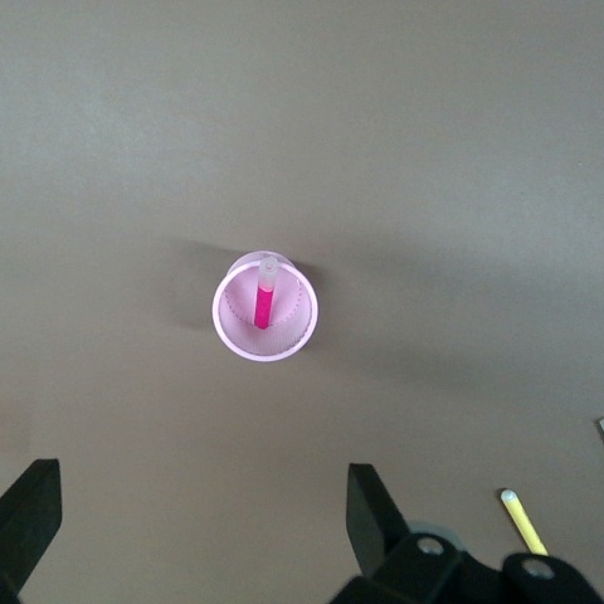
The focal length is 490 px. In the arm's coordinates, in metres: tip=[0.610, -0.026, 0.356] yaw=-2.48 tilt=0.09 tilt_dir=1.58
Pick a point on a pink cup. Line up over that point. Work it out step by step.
Pink cup: at (263, 307)
Spot straight below the gripper: (244, 312)
Gap right in the picture ≈ 0.021 m
Gap up in the picture ≈ 0.014 m
Picture right, in the arm's axes = (cos(yaw), sin(yaw)) = (cos(-2.48), sin(-2.48)) = (-0.789, -0.614)
Picture up, in the arm's axes = (-sin(yaw), cos(yaw)) = (0.614, -0.789)
Move = gap right × picture right + gap up × picture up = 0.021 × (-0.789, -0.614) + 0.014 × (0.614, -0.789) = (-0.008, -0.024) m
New position = tip + move = (0.610, -0.026) + (-0.008, -0.024) = (0.602, -0.050) m
Length of the move = √((-0.008)² + (-0.024)²) = 0.025 m
Lined up before the move (within 0.02 m)? 0.025 ≥ 0.02, so no
